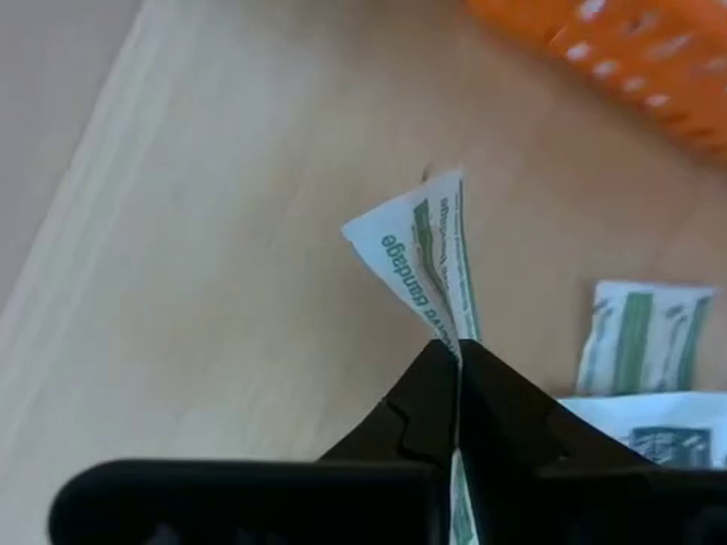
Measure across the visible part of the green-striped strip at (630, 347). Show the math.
Actual size: about 2.7 cm
Edges: (624, 393), (639, 294)
Apparent size = sqrt((639 - 624)^2 + (393 - 294)^2) = 100 px
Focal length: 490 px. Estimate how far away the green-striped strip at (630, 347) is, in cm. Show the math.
Depth = focal length * actual size / apparent size = 490 * 2.7 / 100 = 13.2 cm
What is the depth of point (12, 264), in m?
0.107
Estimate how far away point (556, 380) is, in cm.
12.9
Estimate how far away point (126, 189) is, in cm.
10.8
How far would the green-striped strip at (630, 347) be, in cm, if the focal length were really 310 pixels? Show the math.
Depth = focal length * actual size / apparent size = 310 * 2.7 / 100 = 8.4 cm
